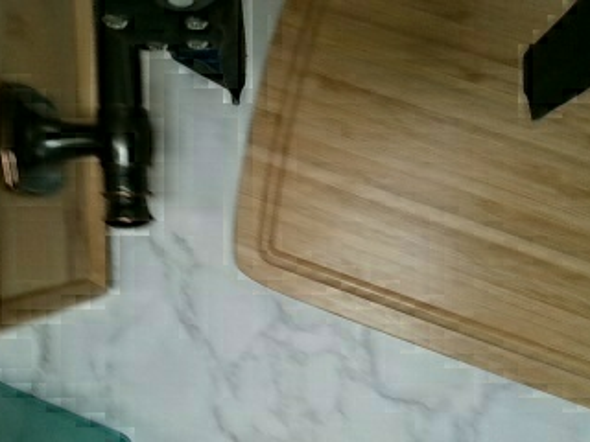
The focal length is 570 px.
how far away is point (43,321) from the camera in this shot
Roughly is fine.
15 inches
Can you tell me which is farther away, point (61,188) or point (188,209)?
point (188,209)
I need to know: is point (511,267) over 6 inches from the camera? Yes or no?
yes
